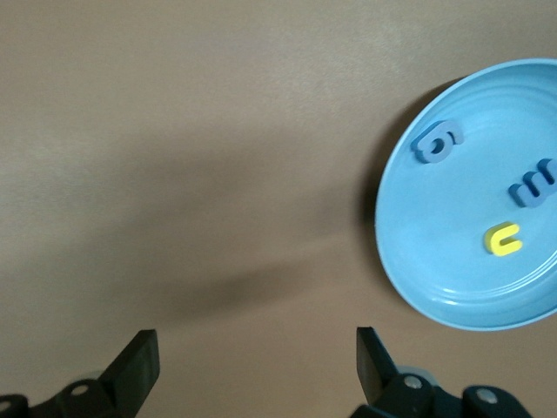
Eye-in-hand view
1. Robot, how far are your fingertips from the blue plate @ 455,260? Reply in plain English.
approx 18.3 cm
